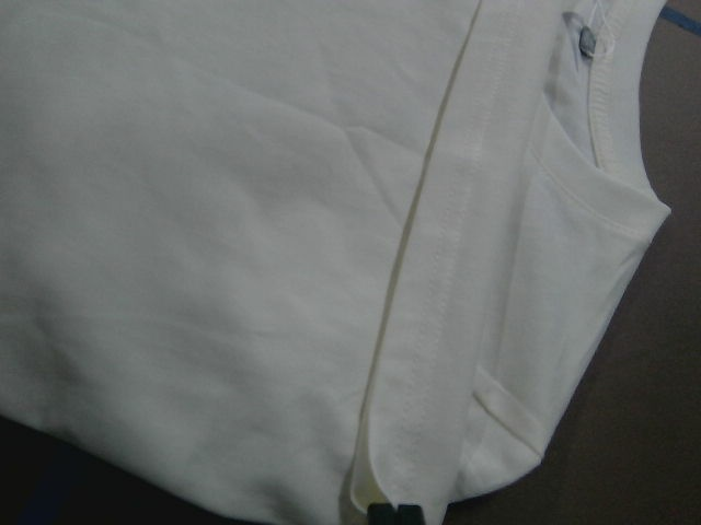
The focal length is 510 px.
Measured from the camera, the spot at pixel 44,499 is 0.16 meters away.
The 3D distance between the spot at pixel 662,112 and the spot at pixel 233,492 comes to 0.27 meters.
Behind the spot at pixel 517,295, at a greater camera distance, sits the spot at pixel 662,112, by 0.05 meters.
